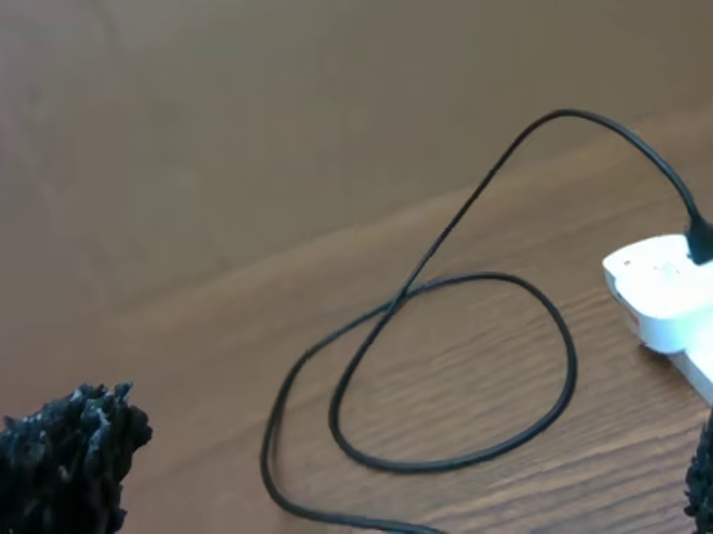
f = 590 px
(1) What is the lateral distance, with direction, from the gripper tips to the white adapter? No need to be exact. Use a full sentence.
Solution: Seen from the wrist camera, the white adapter is offset from the fingertips by 14 cm right.
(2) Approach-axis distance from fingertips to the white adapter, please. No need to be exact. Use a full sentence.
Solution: In the gripper's forward direction, the gap from the tips to the white adapter measures 17 cm.
